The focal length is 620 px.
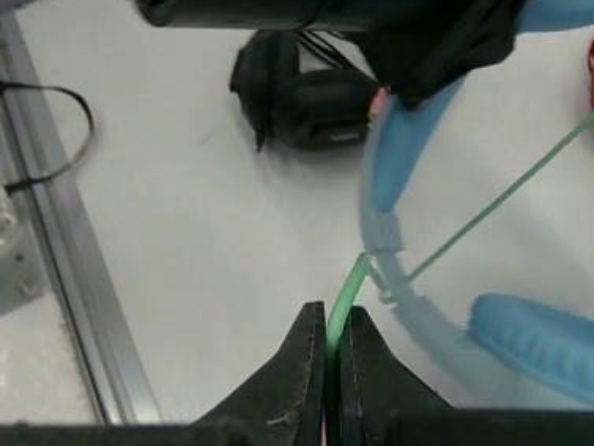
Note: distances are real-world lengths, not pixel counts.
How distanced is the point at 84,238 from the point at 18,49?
24.1 cm

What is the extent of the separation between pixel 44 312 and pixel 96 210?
3.71 inches

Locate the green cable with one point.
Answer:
[517,183]

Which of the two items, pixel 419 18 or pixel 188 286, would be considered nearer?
pixel 419 18

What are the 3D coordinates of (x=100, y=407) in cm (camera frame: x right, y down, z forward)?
(-13.8, 13.0, 44.7)

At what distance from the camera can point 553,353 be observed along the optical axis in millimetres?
255

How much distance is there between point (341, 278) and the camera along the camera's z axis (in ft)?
1.541

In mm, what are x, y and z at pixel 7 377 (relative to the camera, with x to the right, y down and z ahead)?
(-210, 112, 464)

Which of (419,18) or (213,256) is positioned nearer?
(419,18)

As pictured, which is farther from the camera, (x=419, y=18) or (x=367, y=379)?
(x=419, y=18)

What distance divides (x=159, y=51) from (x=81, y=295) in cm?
25.0

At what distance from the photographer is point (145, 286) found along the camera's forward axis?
49.0 cm

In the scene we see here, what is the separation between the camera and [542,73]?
532 millimetres

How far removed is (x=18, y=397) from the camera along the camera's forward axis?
1.494 ft

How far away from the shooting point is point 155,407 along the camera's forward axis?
0.445 m

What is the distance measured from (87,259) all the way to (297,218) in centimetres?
17.1

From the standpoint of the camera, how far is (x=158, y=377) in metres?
0.455

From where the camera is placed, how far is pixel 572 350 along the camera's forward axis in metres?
0.252
